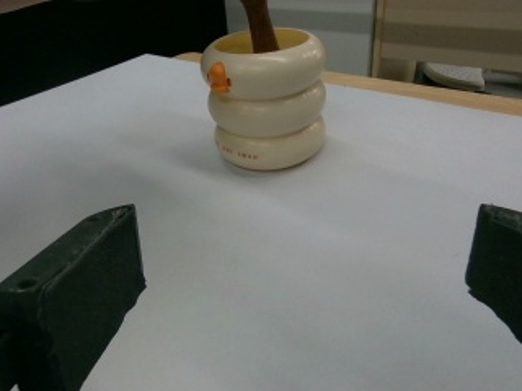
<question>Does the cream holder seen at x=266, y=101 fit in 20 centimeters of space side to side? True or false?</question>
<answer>true</answer>
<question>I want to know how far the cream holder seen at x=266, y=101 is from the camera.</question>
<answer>Looks like 27.4 centimeters.</answer>
